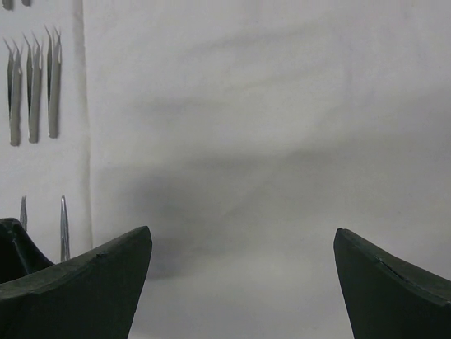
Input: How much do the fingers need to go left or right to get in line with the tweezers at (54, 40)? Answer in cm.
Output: 21.4 centimeters to the left
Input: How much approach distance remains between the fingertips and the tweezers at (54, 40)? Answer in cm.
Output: Around 27.2 centimeters
